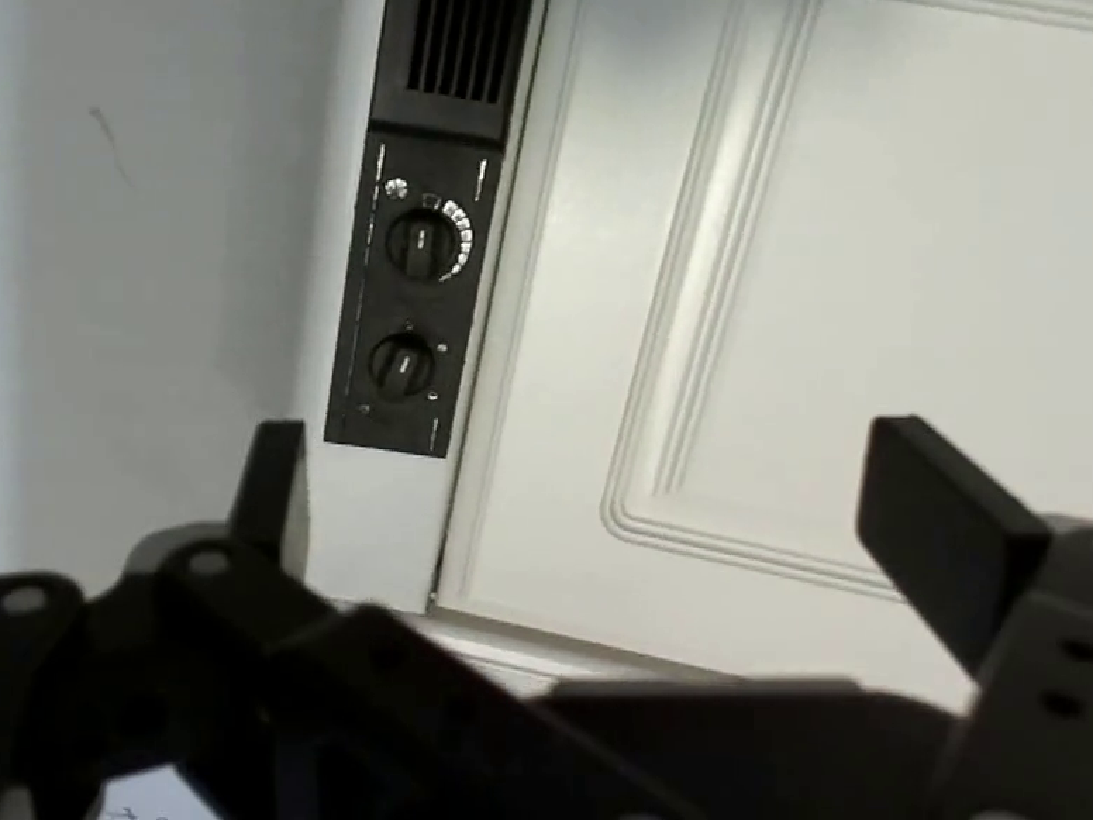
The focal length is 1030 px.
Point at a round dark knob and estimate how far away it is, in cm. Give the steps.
Pixel: (421, 237)
Opposite edges: (388, 244), (459, 244)
Size in the image = 459 - 388 = 71 px
True size ≈ 2.7 cm
Distance = focal length * true size / size in the image = 1030 * 2.7 / 71 = 39.2 cm
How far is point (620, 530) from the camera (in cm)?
43.0
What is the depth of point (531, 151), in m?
0.381
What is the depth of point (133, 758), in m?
0.115
